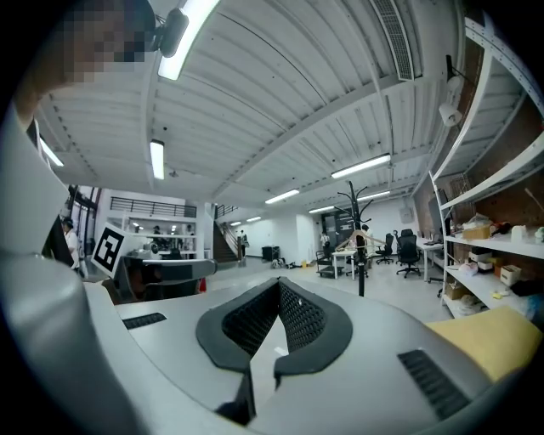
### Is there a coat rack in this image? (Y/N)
Y

